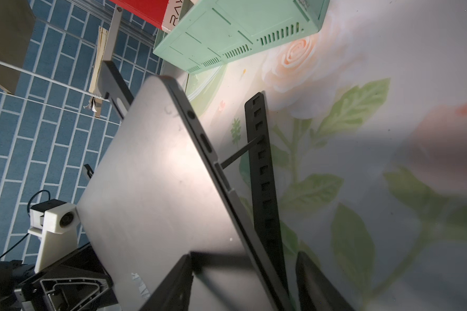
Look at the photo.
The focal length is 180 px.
> what's the forward distance to the black stand seen at (260, 159) from the fingertips along the tool axis
~0.110 meters
> What's the left-right separation from the fingertips to the black stand seen at (260, 159)?
0.023 meters right
